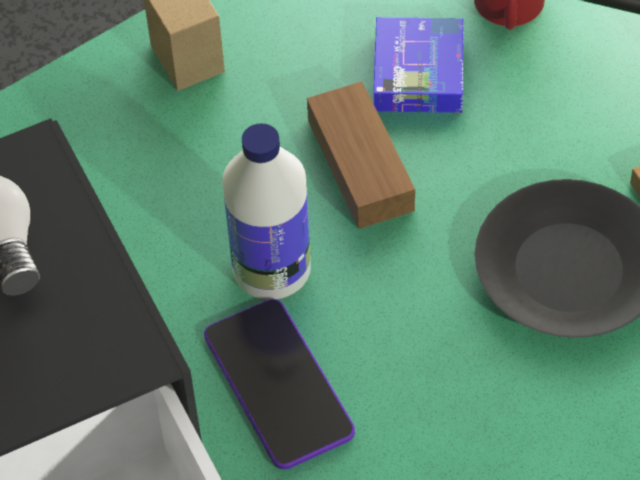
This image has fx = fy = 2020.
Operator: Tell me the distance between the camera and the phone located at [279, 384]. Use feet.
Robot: Around 5.5 feet
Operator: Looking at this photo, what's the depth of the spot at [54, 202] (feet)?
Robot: Around 4.3 feet
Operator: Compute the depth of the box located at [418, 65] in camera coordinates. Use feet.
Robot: Around 6.0 feet
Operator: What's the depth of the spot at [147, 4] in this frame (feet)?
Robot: Around 6.0 feet
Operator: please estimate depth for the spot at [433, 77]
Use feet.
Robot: Around 6.0 feet
